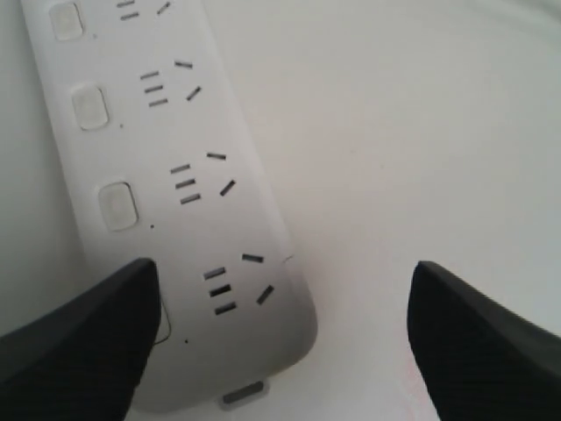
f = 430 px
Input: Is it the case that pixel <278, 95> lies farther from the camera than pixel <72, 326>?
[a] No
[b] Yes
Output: [b]
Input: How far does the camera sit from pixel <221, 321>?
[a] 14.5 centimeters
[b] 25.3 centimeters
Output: [a]
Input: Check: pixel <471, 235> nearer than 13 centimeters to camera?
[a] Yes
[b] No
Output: [b]
